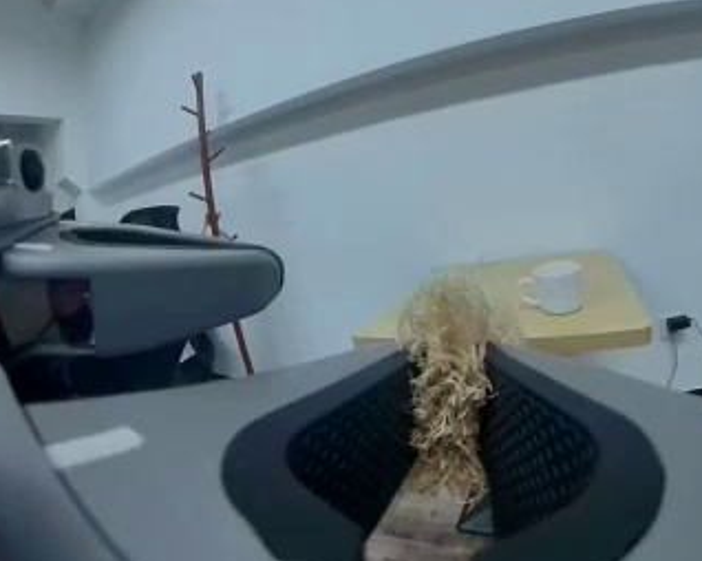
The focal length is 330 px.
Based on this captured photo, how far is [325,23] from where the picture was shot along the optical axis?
102.0 cm

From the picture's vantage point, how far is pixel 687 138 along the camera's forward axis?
0.619 m

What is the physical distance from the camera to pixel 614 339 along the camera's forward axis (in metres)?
0.458

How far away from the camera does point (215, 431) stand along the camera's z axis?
2.51 inches

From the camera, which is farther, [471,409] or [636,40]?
[636,40]

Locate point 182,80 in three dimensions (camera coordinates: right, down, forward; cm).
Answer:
(-95.9, -97.1, 156.0)

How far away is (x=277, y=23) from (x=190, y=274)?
1467 mm

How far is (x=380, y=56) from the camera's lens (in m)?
0.948

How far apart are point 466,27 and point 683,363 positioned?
1.417m

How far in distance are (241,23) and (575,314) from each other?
168.6cm

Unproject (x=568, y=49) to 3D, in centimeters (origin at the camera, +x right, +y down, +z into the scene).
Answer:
(66.8, -71.6, 72.8)

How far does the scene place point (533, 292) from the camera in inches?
25.08

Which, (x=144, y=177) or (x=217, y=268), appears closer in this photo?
(x=217, y=268)

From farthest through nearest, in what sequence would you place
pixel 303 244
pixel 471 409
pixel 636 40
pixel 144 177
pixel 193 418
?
pixel 144 177 → pixel 303 244 → pixel 636 40 → pixel 471 409 → pixel 193 418

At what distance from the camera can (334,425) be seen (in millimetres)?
77

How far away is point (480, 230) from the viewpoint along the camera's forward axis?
110.0cm

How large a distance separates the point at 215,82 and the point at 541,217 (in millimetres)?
1553

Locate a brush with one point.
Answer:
[449, 325]
